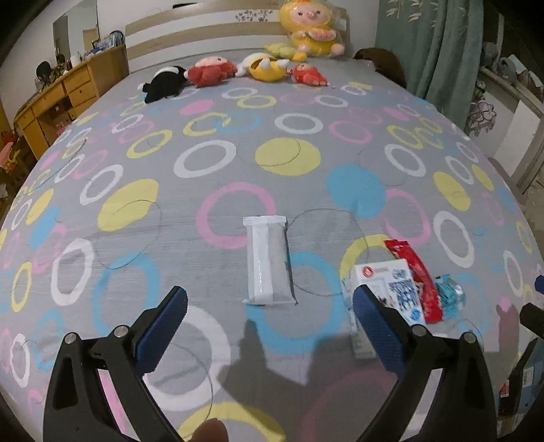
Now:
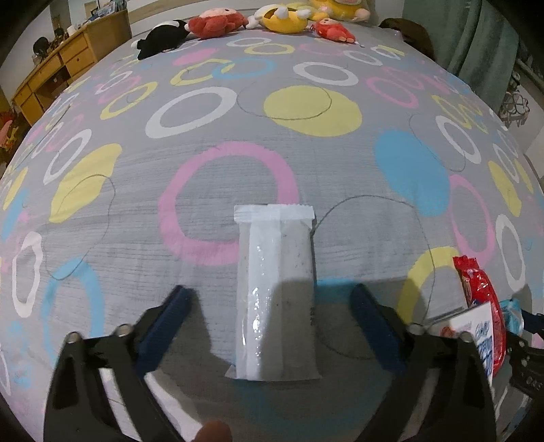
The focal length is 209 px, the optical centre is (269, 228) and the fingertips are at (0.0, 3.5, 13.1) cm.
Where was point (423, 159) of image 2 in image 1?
[364, 182]
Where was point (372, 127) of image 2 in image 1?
[327, 166]
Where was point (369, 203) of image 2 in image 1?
[320, 212]
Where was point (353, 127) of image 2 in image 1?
[314, 166]
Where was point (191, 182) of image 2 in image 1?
[215, 206]
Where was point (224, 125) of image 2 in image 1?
[230, 171]
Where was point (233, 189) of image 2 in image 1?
[241, 210]
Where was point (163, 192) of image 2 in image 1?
[197, 212]
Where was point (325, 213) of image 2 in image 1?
[293, 219]
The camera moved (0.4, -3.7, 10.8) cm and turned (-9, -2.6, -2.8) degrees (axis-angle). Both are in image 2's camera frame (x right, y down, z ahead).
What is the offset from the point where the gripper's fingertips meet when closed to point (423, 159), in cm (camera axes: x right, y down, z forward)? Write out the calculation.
Match in image 1: (364, 182)
Lens distortion: too large to triangulate
Estimated depth ≈ 16.7 cm
Right of the camera ≈ 16.1 cm
Down from the camera ≈ -7.2 cm
Offset = (right, down, depth) - fingertips = (16.1, -7.2, 16.7) - (0.0, 3.5, 13.1) = (16.1, -10.7, 3.6) cm
Is that point where the fingertips would close? no
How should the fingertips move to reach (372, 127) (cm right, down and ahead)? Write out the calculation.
Match in image 1: (327, 166)
Lens distortion: too large to triangulate
Estimated depth ≈ 18.3 cm
Right of the camera ≈ 10.9 cm
Down from the camera ≈ -10.7 cm
Offset = (right, down, depth) - fingertips = (10.9, -10.7, 18.3) - (0.0, 3.5, 13.1) = (10.9, -14.2, 5.2) cm
Is that point where the fingertips would close? no
